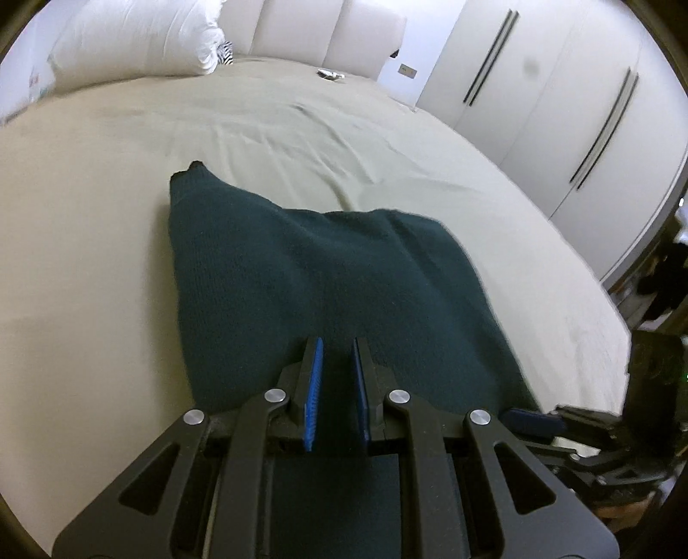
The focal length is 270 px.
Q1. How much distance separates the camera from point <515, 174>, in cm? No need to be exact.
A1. About 145 cm

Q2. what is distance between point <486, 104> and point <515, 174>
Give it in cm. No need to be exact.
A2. About 60 cm

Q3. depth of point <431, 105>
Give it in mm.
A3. About 1869 mm

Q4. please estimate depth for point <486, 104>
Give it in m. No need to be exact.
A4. About 1.45 m

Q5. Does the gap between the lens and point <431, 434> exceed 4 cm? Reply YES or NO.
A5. YES

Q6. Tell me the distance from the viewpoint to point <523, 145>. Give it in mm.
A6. About 1328 mm

